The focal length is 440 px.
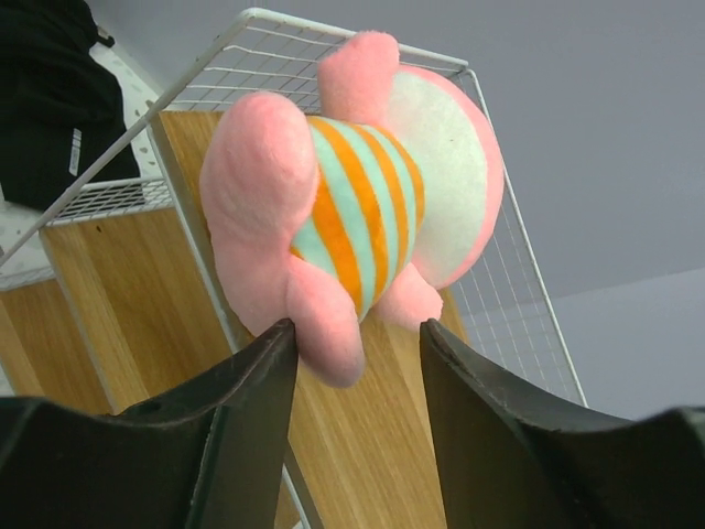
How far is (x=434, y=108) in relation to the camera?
193 mm

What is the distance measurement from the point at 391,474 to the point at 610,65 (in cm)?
51.4

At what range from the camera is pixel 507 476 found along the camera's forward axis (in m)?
0.062

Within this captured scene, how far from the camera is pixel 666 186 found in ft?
1.907

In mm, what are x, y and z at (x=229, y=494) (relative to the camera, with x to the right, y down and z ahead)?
(-22, 37, 72)

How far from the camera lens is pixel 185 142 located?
0.185 meters

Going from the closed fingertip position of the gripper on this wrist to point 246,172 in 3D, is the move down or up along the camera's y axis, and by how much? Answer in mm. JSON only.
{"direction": "up", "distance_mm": 48}

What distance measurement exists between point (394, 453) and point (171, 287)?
0.215 meters

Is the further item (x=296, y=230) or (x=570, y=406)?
(x=296, y=230)

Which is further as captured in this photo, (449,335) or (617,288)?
(617,288)

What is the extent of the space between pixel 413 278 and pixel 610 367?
26.59 inches

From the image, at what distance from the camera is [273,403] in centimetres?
10.4

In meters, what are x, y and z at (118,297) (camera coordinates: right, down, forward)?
(-0.175, 0.019, 0.309)

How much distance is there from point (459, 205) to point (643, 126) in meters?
0.474

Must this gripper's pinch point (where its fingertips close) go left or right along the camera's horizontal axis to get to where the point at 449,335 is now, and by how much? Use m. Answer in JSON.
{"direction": "right", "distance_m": 0.025}

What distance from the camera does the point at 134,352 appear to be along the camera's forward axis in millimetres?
308

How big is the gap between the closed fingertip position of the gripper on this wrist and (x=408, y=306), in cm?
5.9

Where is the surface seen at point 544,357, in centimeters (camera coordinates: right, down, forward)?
(30.4, 14.3, 71.4)

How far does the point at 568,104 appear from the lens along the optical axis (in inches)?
21.18

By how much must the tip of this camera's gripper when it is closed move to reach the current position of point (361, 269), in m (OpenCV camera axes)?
(0.002, -0.018, 0.011)

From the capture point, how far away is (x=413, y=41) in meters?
0.529

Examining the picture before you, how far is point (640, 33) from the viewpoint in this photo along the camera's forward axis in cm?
46.6

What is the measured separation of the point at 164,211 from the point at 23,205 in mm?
264

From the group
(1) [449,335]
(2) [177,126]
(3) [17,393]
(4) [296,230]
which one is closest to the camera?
(1) [449,335]

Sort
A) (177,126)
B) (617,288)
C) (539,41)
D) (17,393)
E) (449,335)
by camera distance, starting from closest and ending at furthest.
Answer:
(449,335)
(177,126)
(17,393)
(539,41)
(617,288)

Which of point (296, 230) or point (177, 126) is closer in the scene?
point (296, 230)

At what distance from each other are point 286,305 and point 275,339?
0.034 metres
